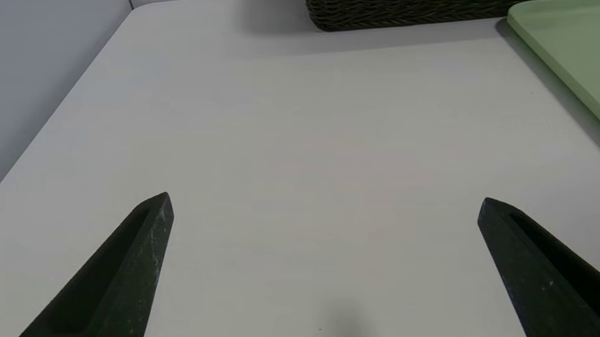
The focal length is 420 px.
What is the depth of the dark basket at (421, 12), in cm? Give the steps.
True size ≈ 20.4 cm
Edges: (307, 8), (509, 8)
Apparent size = 509 − 307 = 202 px
Distance = focal length × true size / apparent size = 420 × 20.4 / 202 = 42.4 cm
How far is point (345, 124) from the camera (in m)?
0.312
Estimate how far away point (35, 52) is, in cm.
36.8
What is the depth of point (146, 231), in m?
0.102
